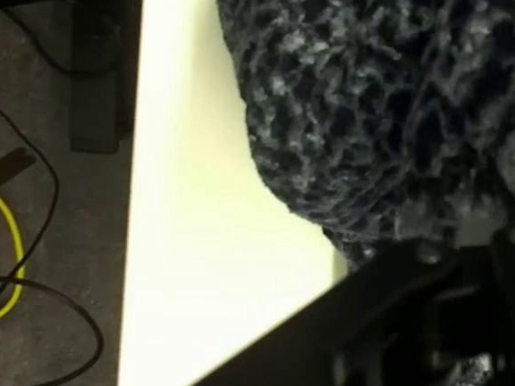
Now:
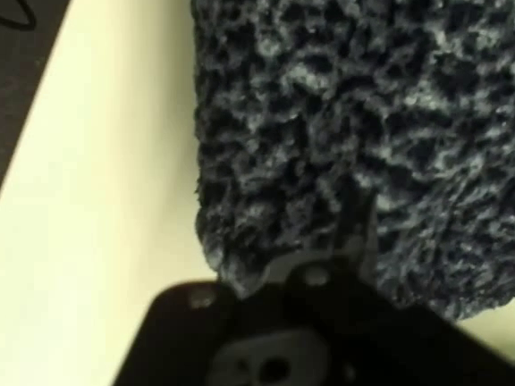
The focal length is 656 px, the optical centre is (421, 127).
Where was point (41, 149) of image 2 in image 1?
out of view
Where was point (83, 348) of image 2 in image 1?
out of view
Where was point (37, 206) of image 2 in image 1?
out of view
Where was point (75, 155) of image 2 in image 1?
out of view
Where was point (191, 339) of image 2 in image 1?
on the gripper
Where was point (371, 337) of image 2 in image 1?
on the gripper
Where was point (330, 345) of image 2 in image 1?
on the gripper
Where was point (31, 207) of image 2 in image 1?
out of view
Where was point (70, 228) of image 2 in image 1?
out of view
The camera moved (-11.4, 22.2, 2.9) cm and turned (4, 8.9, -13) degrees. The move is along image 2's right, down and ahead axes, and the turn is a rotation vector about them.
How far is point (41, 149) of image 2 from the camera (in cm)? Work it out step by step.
In image 1: out of view, so can't triangulate
Estimated depth ≈ 34.4 cm
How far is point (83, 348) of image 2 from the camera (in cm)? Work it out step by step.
In image 1: out of view, so can't triangulate
Estimated depth ≈ 37.0 cm
